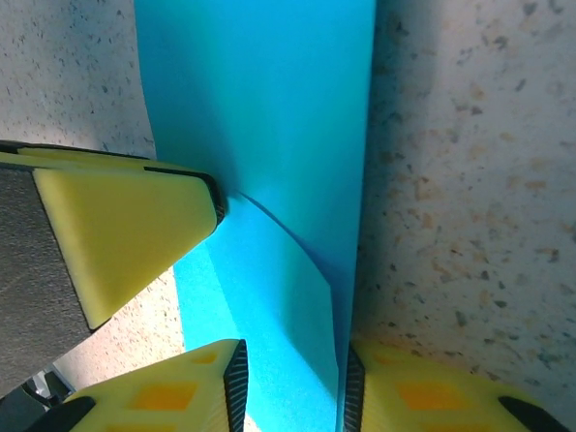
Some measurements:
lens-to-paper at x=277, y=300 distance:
0.108 metres.
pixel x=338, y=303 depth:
0.092 metres.
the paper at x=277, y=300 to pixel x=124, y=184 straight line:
0.052 metres.
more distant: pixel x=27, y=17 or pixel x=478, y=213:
Pixel x=27, y=17.
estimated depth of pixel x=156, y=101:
0.125 metres.
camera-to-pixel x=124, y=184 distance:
0.084 metres.
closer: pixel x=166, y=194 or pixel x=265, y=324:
Pixel x=166, y=194.
